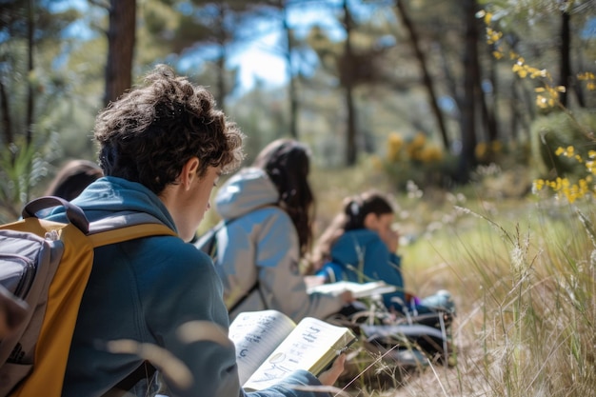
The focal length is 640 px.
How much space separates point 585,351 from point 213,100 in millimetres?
1204

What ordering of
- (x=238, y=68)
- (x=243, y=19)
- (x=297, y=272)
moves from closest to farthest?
(x=297, y=272)
(x=243, y=19)
(x=238, y=68)

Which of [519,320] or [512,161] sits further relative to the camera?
[512,161]

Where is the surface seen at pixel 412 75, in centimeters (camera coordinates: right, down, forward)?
(384, -411, 2153)

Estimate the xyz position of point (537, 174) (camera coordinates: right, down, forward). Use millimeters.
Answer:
(2312, -230, 6207)

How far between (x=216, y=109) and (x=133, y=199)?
37 cm

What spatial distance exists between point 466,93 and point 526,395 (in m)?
10.7

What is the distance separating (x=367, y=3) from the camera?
12609 mm

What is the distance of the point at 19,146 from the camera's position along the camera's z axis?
17.1 ft

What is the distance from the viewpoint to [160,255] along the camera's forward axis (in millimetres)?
1276

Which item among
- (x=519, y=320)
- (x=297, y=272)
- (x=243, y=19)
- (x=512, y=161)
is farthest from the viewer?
(x=243, y=19)

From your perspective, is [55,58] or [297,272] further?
[55,58]

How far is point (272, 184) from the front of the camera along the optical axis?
3066 millimetres

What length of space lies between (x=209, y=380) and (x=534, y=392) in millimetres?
855

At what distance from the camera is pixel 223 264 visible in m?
2.86

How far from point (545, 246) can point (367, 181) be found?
10.7 m

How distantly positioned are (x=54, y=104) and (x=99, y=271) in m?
6.85

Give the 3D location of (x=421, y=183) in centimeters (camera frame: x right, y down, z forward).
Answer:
(234, -29, 1222)

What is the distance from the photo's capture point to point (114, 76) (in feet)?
14.4

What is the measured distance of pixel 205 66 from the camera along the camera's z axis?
2059cm

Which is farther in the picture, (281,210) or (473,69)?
(473,69)

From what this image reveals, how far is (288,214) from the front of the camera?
3.03 m

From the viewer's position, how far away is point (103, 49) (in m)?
9.95
